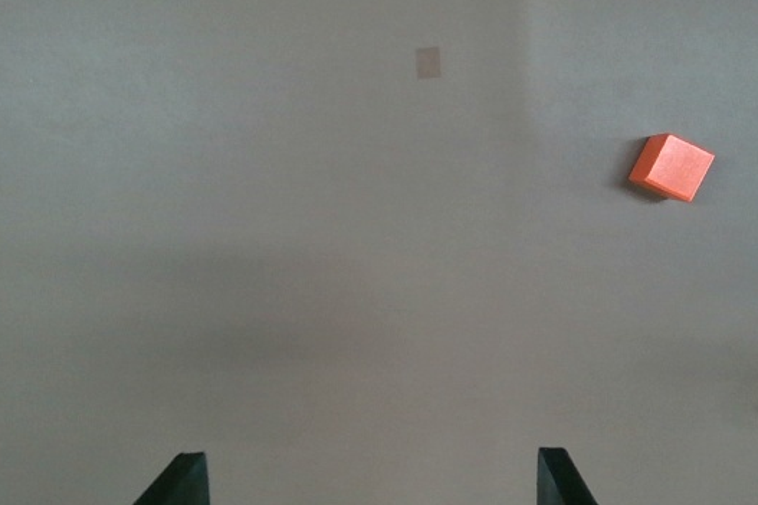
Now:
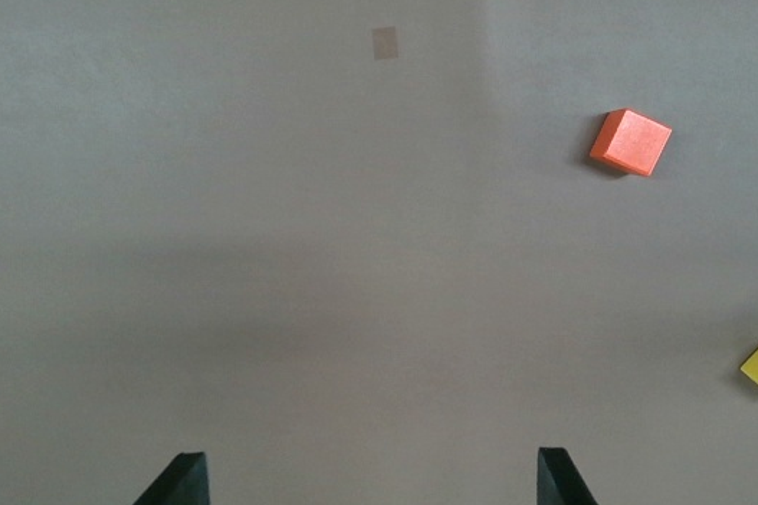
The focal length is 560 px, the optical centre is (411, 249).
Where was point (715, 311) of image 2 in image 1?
[753, 340]
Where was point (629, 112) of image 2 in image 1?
[671, 137]
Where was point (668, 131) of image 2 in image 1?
[710, 157]
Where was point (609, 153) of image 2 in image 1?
[650, 177]
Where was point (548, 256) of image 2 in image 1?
[584, 279]
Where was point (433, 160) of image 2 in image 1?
[472, 179]
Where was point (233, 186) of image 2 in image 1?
[273, 199]
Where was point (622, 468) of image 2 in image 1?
[653, 497]
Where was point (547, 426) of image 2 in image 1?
[577, 451]
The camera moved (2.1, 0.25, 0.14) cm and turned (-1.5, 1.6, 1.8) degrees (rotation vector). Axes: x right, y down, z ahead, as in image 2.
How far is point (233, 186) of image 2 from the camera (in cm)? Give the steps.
In image 1: (273, 199)
Lens distortion: small
Corrected for the turn = (273, 199) rotated by (1.5, -1.6, -1.8) degrees = (254, 188)
Disparity in x = 254 - 233 = 21 px
Pixels from centre = 254 - 411 = -157 px
Depth = (focal length * move right - pixels from centre * move ahead) / disparity = (560 * 2.1 - (-157) * 0.14) / 21 = (1176 - (-21.98)) / 21 = 1197.98 / 21 = 57.0 cm
